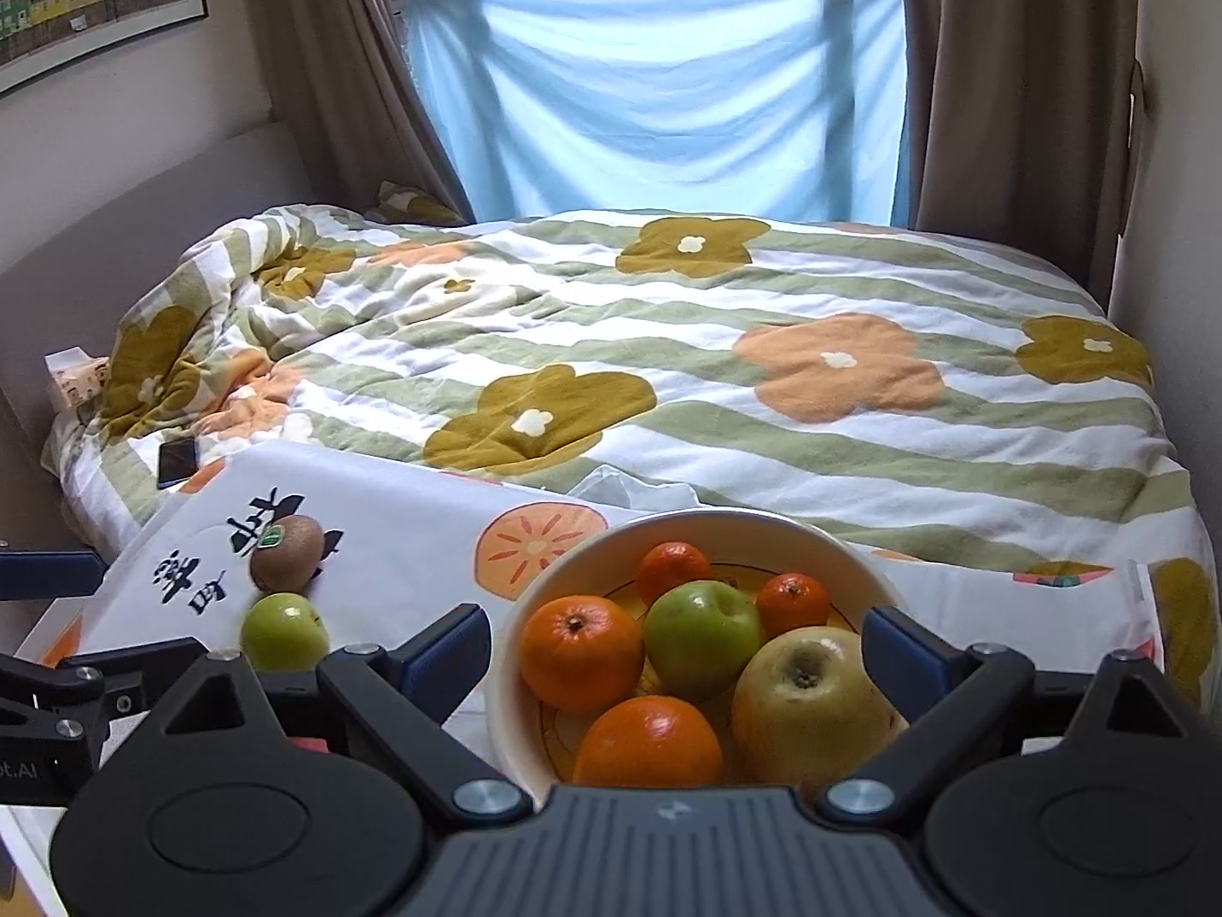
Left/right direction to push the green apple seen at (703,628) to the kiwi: left.
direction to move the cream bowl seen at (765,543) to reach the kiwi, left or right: left
